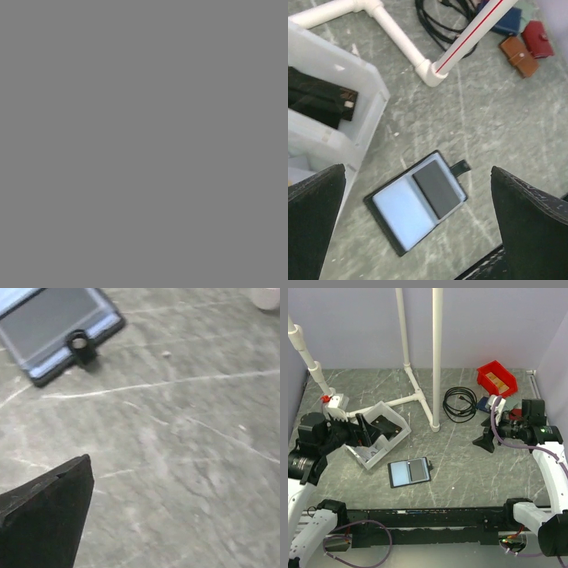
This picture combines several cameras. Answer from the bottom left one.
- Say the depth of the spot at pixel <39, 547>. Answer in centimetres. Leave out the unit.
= 11.0
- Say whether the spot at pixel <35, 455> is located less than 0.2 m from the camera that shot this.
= No.
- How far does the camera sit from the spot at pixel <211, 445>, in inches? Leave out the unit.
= 13.7
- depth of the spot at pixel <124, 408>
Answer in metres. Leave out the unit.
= 0.371
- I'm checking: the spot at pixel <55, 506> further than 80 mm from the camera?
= Yes.
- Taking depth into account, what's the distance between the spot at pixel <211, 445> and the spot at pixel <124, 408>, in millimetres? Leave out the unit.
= 86
